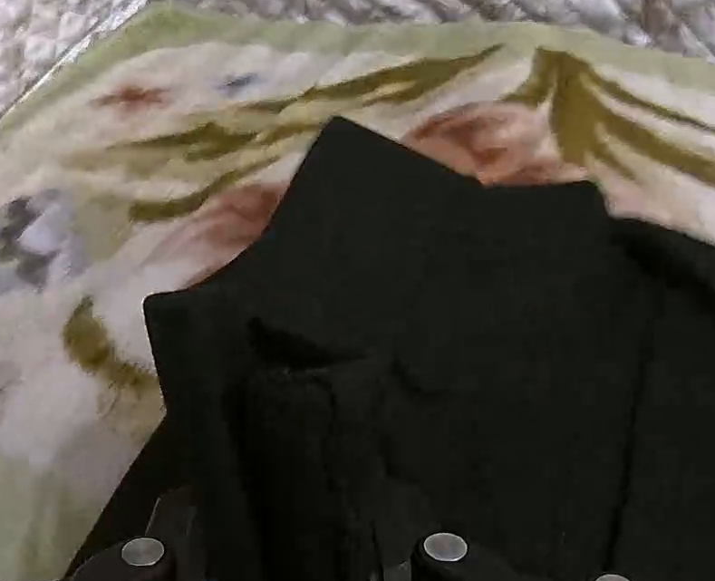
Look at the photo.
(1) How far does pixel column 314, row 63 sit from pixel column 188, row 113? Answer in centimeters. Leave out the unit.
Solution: 10.3
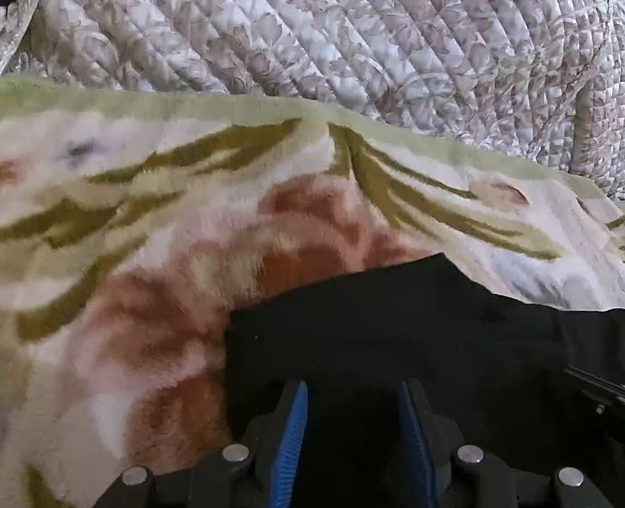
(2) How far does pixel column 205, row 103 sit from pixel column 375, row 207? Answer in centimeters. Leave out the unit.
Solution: 19.9
